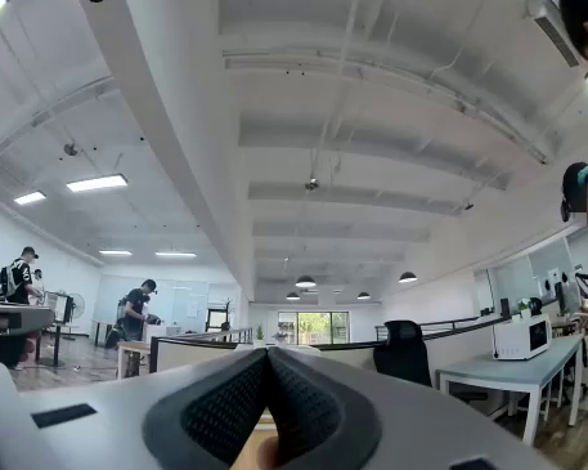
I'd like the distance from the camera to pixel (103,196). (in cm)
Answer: The camera is 313.3 centimeters from pixel (103,196).
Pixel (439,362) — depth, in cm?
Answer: 110.7 centimeters.
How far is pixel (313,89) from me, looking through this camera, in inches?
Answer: 83.1 inches, roughly.
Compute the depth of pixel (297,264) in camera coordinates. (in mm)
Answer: I'd estimate 6241 millimeters.
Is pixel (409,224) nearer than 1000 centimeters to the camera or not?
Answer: Yes.
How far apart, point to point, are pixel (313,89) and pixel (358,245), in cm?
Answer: Roughly 448.4 centimeters in a straight line.
